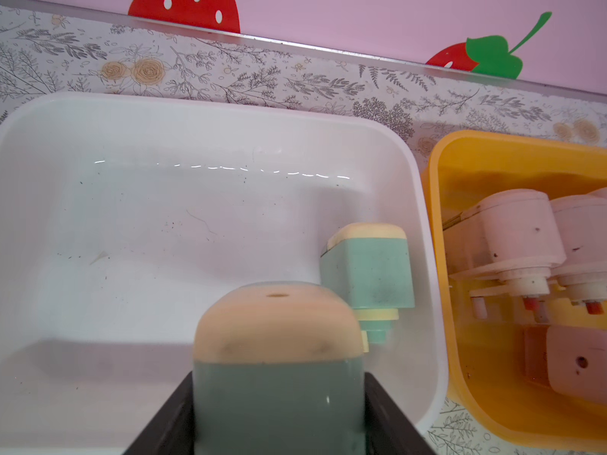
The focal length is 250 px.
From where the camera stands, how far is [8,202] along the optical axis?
0.608ft

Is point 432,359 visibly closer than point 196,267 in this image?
Yes

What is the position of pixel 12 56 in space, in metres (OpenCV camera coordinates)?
(-0.355, -0.196, 0.287)

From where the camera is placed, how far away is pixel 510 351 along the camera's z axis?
276mm

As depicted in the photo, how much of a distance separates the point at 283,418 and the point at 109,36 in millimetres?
451

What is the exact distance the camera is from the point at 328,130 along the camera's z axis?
0.852 ft

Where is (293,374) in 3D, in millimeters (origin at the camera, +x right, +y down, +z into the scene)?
(-3, 38, 69)

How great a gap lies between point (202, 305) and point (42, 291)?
139 millimetres

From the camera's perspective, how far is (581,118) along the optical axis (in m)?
0.40

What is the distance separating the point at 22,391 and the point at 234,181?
0.26 meters

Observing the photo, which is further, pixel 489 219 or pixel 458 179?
pixel 458 179

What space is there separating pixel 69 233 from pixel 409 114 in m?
0.41

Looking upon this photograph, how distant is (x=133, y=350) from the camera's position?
0.701 feet

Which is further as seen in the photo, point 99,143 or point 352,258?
point 99,143

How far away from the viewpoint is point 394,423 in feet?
0.22

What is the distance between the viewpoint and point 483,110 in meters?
0.38

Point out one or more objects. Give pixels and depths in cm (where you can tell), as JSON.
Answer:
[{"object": "green sharpener", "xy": [278, 374], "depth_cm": 6.9}, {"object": "white tray", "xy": [204, 108]}]

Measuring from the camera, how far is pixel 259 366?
0.07m
